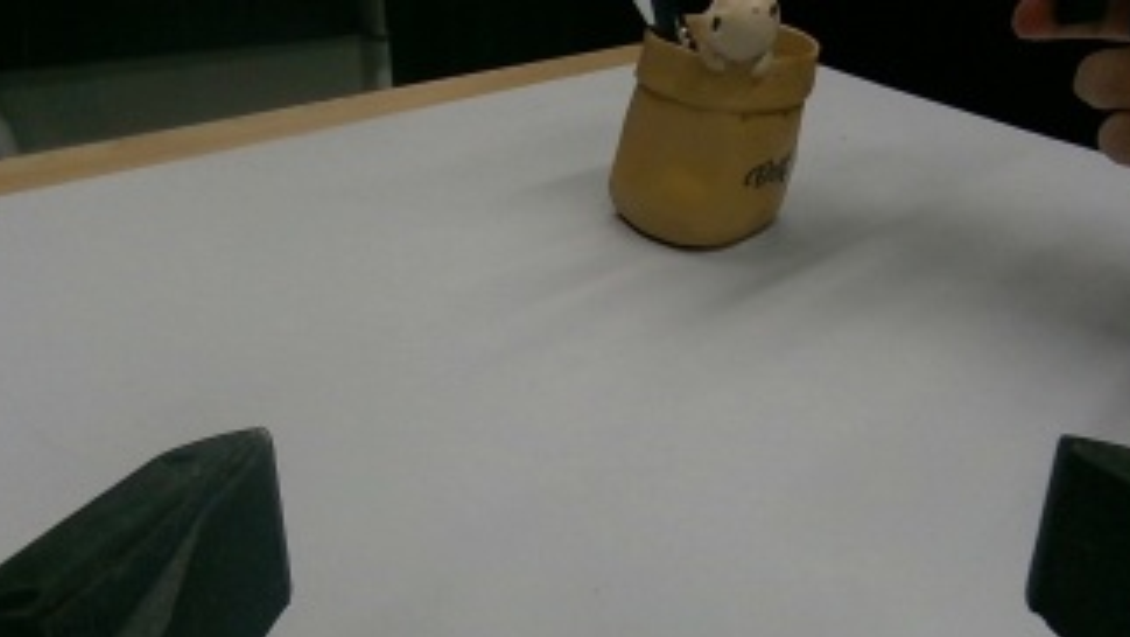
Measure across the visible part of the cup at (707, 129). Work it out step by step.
Real span ≈ 7.4 cm
Endpoints: (629, 110), (795, 151)
Span in the image = √((795 − 629)² + (151 − 110)²) = 171 px
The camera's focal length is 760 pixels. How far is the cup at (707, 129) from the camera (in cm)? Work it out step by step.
Distance = focal length × real span ÷ span in the image = 760 × 7.4 ÷ 171 = 32.9 cm
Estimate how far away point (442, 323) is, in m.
0.277
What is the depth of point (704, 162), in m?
0.307
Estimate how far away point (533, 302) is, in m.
0.293
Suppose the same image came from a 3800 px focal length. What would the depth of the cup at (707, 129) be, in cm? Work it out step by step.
Distance = focal length × real span ÷ span in the image = 3800 × 7.4 ÷ 171 = 164.4 cm
